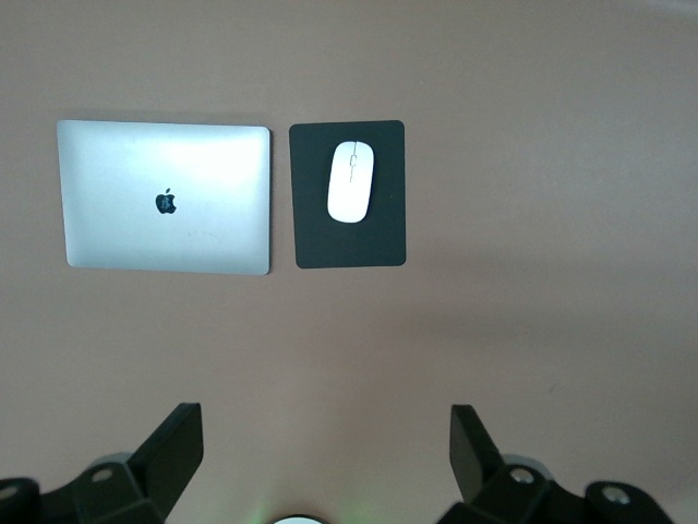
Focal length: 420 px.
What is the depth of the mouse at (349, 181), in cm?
58.1
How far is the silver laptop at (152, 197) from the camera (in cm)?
61.6
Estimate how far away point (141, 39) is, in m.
0.58
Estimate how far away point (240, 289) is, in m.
0.64
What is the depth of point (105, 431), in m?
0.68
